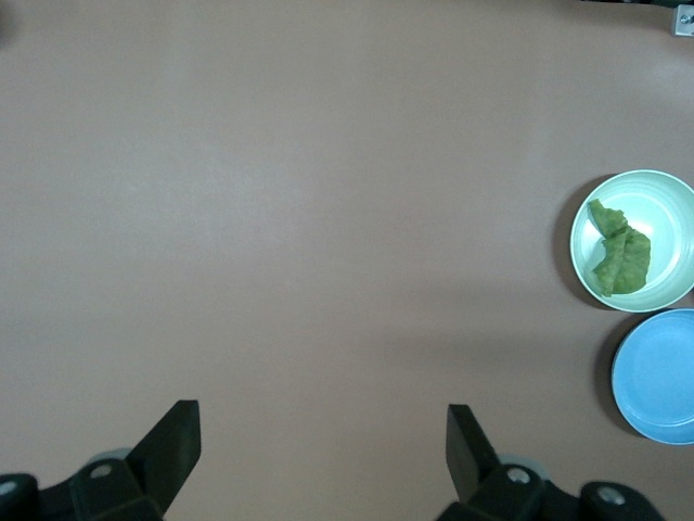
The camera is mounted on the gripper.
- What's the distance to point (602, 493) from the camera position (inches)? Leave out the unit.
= 3.8
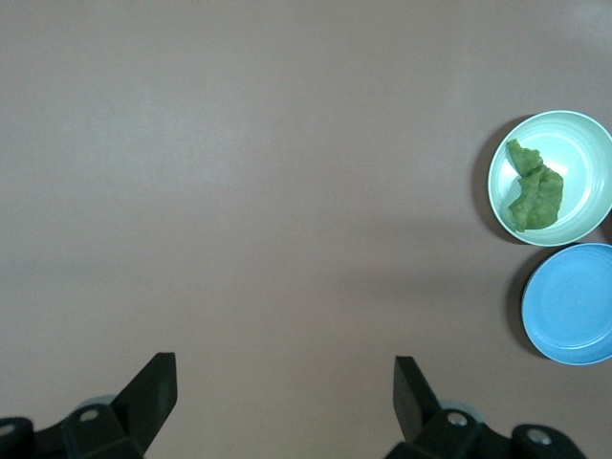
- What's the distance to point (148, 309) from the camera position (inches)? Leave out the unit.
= 22.8
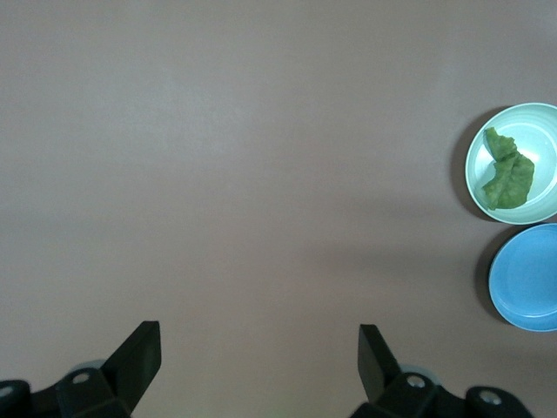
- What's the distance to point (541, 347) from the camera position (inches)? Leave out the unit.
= 24.6
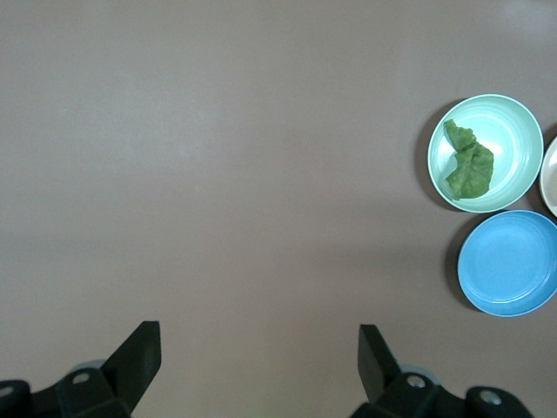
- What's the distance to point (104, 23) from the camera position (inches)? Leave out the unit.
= 21.5
